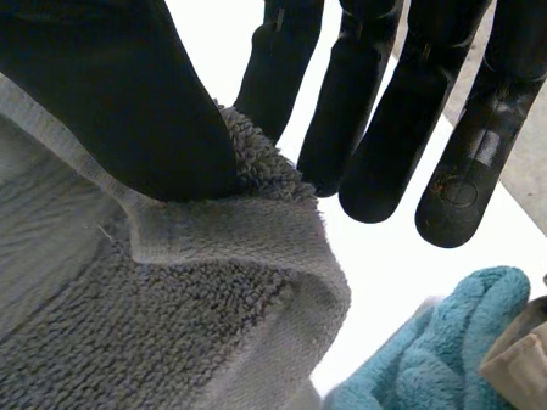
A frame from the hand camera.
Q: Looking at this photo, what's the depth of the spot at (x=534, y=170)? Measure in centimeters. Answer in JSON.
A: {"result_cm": 58}
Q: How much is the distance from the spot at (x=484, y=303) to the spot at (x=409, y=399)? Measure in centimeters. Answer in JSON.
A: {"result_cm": 9}
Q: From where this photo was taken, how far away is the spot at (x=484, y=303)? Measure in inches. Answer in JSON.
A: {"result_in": 10}
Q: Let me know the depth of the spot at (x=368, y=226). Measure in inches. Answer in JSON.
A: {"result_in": 13}
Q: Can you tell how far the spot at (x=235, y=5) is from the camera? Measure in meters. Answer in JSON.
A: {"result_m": 0.41}
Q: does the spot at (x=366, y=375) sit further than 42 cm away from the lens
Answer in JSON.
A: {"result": false}
